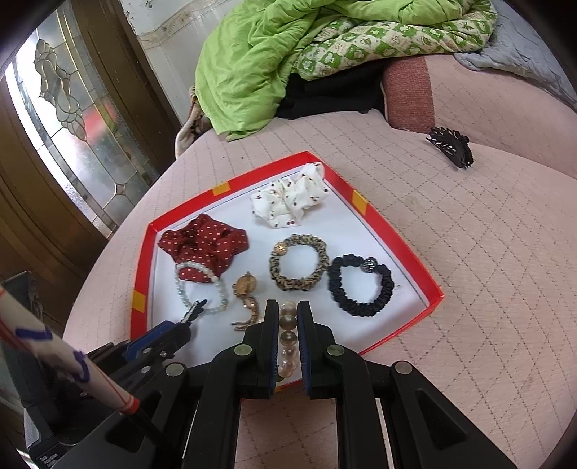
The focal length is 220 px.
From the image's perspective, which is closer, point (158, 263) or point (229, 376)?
point (229, 376)

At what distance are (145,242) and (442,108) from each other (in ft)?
1.920

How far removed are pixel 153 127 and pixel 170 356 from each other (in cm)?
95.7

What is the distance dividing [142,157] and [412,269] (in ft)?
3.189

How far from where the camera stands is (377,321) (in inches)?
6.13

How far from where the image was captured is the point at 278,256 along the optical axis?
21.0 cm

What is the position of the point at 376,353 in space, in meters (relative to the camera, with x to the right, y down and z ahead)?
(0.070, 0.080, 0.146)

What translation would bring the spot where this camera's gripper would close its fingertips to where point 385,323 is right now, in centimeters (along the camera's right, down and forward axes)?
(7.7, 2.2, 2.4)

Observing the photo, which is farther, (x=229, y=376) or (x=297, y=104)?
(x=297, y=104)

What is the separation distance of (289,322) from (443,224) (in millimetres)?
201

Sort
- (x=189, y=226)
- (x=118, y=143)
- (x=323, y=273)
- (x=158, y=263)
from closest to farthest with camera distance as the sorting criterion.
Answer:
1. (x=323, y=273)
2. (x=189, y=226)
3. (x=158, y=263)
4. (x=118, y=143)

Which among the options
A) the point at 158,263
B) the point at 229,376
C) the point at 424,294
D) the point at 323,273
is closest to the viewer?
the point at 229,376

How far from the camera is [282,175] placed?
309 millimetres

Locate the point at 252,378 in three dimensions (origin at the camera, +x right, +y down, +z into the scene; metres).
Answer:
(-0.011, 0.044, 0.065)

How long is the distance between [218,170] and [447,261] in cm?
39.9

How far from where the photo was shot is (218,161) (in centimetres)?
41.9

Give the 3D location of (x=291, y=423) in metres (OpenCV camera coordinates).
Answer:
(0.005, 0.129, 0.126)

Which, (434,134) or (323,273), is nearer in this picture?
(323,273)

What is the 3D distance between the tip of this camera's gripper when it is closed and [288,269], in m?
0.078

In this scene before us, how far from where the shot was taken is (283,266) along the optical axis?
209mm

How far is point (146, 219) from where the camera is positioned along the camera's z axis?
14.68 inches

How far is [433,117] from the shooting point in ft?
1.040

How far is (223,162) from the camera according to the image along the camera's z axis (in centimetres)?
40.9

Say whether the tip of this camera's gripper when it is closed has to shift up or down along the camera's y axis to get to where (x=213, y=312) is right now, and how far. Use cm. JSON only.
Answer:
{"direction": "down", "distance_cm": 2.3}

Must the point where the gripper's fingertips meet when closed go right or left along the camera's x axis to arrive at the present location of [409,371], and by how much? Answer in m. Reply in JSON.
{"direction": "right", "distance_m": 0.041}

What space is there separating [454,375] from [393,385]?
0.402 ft

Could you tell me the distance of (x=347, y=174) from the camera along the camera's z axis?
0.947 ft
